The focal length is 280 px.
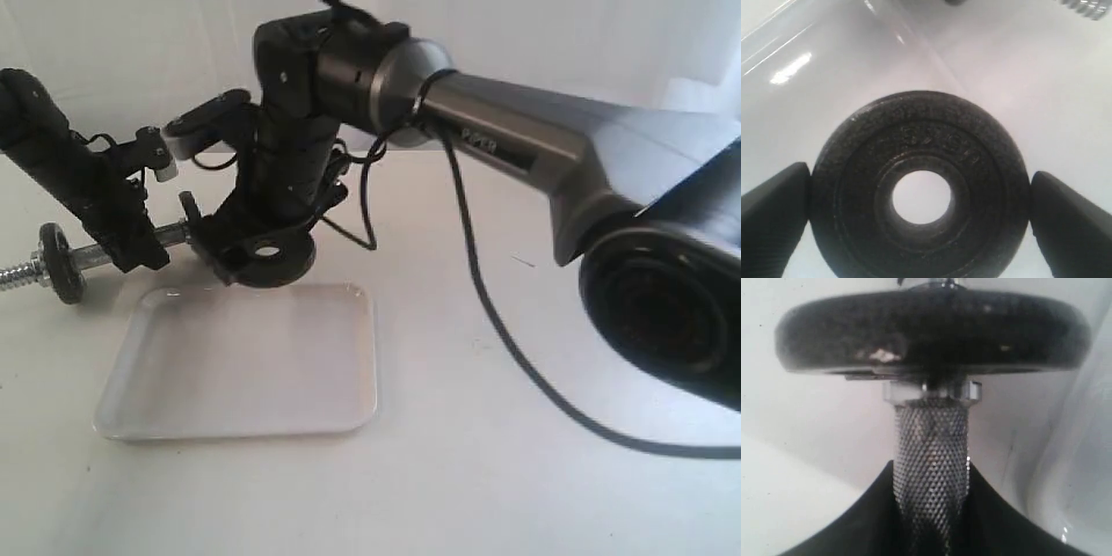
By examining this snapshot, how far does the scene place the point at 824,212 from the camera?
0.094m

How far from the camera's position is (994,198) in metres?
0.096

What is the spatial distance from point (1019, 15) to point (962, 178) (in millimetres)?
199

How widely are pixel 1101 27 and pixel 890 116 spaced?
236mm

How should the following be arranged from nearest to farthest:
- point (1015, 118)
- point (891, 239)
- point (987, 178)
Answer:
point (891, 239) → point (987, 178) → point (1015, 118)

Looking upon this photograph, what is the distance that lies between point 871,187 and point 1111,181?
0.736 ft

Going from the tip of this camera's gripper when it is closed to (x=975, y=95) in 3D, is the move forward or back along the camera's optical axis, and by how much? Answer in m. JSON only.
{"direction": "forward", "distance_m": 0.123}

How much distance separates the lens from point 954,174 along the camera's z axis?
0.097 m

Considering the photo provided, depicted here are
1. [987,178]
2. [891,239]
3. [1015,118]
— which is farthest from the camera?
[1015,118]

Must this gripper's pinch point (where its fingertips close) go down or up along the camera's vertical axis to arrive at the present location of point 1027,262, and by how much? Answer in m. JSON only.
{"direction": "down", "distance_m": 0.076}

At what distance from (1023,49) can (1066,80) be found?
0.146ft

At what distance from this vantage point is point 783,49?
0.793 feet

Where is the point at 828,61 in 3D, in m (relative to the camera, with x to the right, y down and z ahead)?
(-0.082, -0.054, 0.241)

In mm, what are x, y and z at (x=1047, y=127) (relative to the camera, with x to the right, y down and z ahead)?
(102, 1, 239)

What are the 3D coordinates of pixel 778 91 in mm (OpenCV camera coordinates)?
(-122, -29, 239)

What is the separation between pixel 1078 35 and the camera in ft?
0.805

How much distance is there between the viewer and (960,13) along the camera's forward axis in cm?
25.1

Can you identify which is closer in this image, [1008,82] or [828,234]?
[828,234]

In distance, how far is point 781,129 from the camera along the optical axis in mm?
236

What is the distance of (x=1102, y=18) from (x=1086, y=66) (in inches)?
1.80

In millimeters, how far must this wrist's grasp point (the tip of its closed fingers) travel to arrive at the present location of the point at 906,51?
156

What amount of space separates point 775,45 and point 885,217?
20.8 cm

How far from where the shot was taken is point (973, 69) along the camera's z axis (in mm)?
245

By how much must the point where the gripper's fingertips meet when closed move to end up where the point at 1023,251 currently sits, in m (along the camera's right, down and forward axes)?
(0.079, 0.068, 0.111)

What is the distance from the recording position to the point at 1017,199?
0.319 feet

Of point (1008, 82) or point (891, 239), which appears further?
point (1008, 82)

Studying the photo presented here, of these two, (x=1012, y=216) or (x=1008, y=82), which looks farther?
(x=1008, y=82)
